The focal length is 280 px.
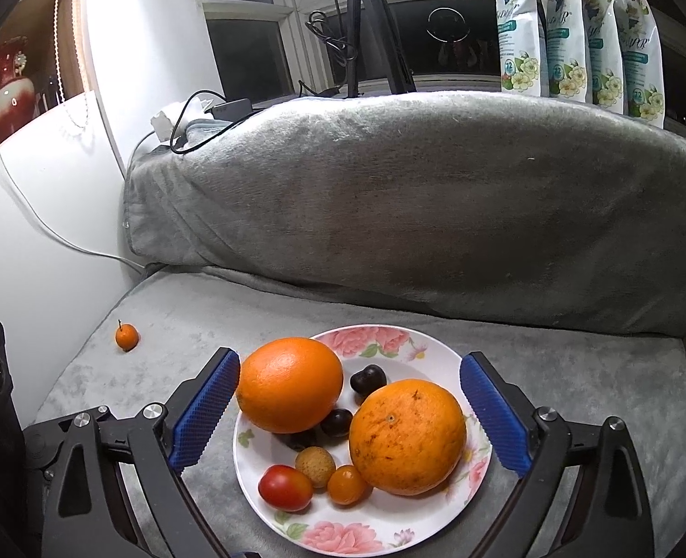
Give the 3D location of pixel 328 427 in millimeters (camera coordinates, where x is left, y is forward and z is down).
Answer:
(11, 185, 106)

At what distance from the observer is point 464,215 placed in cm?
18.8

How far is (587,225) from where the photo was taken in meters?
0.15

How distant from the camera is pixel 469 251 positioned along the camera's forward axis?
20.5 cm

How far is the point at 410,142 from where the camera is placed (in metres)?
0.17

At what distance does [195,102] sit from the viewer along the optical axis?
309mm

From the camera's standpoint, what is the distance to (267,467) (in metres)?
0.16

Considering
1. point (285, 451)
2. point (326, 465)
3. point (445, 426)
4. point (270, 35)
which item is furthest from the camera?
point (270, 35)

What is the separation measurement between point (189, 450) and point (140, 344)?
349 mm

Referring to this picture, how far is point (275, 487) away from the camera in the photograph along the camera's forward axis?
0.13 meters

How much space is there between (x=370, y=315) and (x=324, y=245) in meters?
0.09

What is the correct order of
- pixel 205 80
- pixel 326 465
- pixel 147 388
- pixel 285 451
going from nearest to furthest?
pixel 326 465 < pixel 285 451 < pixel 147 388 < pixel 205 80

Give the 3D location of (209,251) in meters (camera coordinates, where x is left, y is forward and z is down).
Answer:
(0.193, 0.379, -0.040)

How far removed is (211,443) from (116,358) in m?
0.24

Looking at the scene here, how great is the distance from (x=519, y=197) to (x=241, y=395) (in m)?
0.22

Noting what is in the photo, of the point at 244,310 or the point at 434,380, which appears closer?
the point at 434,380

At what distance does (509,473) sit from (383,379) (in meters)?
0.12

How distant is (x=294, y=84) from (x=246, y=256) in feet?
2.73

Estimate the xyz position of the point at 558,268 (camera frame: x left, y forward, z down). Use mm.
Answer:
(-173, 180, -7)

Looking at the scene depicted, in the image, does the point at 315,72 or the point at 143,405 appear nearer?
the point at 143,405

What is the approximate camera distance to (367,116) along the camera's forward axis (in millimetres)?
180

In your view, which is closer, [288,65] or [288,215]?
[288,215]

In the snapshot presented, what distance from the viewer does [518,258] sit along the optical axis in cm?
19.2
